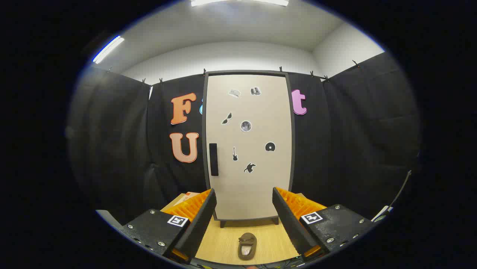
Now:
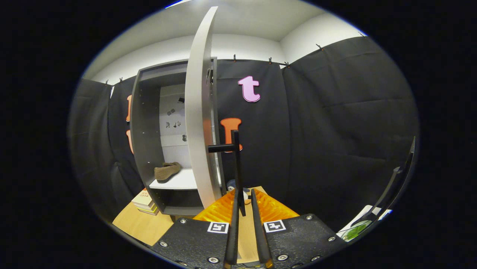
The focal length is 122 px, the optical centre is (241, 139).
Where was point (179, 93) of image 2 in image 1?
hidden
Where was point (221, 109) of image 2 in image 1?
hidden
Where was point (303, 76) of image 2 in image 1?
[342, 91]
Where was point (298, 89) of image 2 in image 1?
[338, 104]
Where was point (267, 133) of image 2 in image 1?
[312, 143]
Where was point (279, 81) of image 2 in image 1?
[322, 95]
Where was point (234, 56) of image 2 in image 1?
[280, 69]
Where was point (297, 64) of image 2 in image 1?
[336, 78]
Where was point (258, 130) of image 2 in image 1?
[306, 140]
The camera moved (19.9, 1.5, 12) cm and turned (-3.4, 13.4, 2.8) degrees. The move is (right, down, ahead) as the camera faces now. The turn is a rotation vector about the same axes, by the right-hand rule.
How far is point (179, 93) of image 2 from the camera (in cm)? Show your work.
Match in image 1: hidden, so can't triangulate
Depth ≈ 64.0 cm
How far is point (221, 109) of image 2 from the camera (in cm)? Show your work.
Match in image 1: hidden, so can't triangulate
Depth ≈ 95.7 cm
